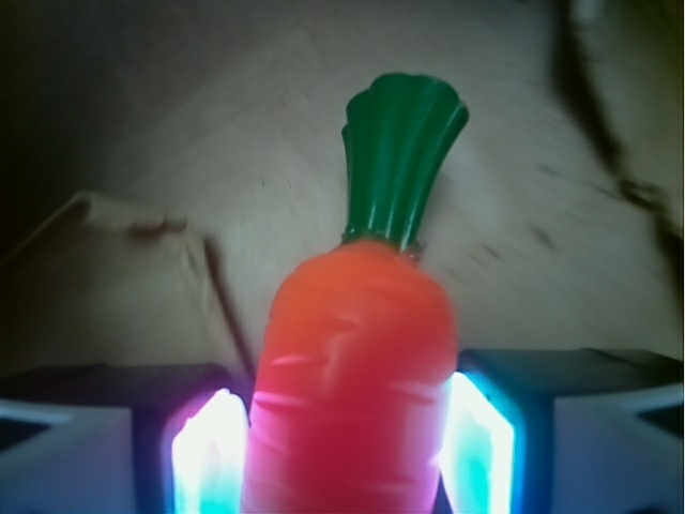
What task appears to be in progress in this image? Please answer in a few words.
Grasping a toy carrot

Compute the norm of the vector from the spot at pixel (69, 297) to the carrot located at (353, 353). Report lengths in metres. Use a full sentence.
From the spot at pixel (69, 297) to the carrot located at (353, 353) it is 0.069 m.

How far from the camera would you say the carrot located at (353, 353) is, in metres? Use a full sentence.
The distance from the camera to the carrot located at (353, 353) is 0.057 m.

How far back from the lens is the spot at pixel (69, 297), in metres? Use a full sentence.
The depth of the spot at pixel (69, 297) is 0.080 m.

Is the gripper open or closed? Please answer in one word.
Closed

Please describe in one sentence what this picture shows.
A toy carrot with an orange-red body and a green top is positioned between the brightly lit fingers of a gripper, above a dim, pale surface.

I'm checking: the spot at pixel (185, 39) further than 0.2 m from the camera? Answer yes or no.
no

